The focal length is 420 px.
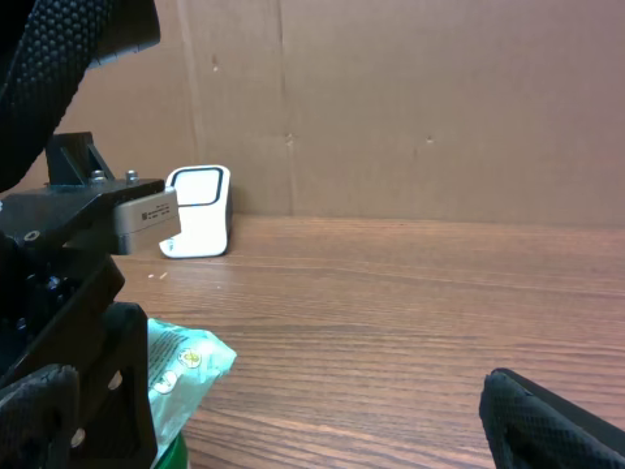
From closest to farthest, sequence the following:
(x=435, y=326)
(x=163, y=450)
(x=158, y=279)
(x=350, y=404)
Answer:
(x=163, y=450)
(x=350, y=404)
(x=435, y=326)
(x=158, y=279)

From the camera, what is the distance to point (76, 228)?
0.147m

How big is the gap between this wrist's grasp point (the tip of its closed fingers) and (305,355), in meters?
0.290

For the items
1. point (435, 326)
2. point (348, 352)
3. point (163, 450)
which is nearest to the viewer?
point (163, 450)

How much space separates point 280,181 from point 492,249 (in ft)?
1.006

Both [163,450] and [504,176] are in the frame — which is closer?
[163,450]

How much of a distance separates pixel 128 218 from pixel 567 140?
54.8cm

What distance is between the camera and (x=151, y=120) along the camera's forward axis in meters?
0.642

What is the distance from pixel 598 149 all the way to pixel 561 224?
0.105m

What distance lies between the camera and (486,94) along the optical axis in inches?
21.03

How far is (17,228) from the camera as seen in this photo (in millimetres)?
142

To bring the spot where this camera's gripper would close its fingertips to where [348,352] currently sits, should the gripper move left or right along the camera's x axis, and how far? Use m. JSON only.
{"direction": "right", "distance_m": 0.038}

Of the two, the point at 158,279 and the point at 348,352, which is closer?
the point at 348,352

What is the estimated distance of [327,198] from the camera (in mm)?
639

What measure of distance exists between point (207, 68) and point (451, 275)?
1.398 feet

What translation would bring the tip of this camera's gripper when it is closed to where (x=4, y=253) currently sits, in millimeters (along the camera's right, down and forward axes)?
(-89, -29, 30)

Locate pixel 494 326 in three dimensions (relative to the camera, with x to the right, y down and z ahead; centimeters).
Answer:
(16.7, 8.5, 40.4)

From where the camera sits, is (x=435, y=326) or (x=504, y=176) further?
(x=504, y=176)

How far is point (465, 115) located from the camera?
0.550m

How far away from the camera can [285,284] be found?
480mm

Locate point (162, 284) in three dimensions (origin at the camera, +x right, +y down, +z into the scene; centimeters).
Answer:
(-17.8, 5.9, 48.8)

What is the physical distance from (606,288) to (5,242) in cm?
51.8

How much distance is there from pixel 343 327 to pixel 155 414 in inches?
9.62

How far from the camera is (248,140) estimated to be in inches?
24.54

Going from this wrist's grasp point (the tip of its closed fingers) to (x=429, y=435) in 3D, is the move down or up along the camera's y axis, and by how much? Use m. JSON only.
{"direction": "down", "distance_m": 0.105}

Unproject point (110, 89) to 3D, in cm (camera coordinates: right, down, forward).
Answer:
(-31.5, -22.6, 63.3)

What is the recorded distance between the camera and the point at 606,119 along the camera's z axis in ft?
1.711
